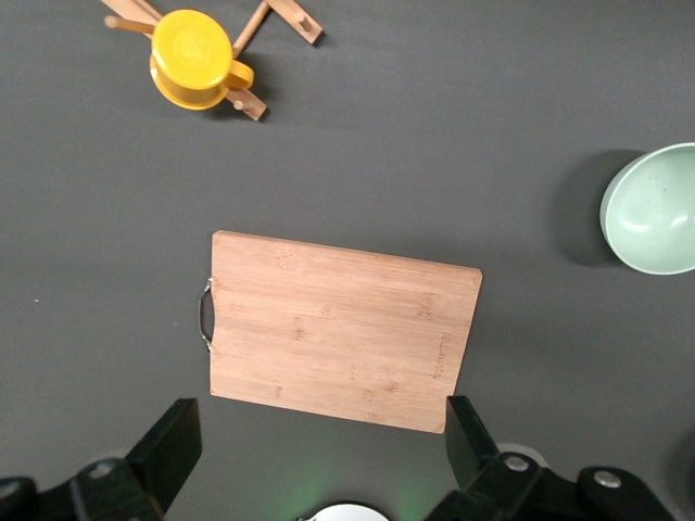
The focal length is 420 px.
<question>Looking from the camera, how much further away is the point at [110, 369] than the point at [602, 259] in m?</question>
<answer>approx. 0.112 metres</answer>
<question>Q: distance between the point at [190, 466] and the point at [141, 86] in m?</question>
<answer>approx. 0.473 metres</answer>
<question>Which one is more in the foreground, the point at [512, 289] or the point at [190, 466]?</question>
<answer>the point at [190, 466]</answer>
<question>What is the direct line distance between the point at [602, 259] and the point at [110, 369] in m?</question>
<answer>approx. 0.672 metres</answer>
